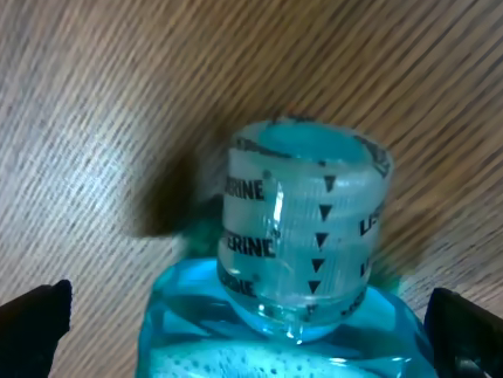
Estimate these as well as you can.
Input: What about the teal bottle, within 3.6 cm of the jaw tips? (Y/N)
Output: Y
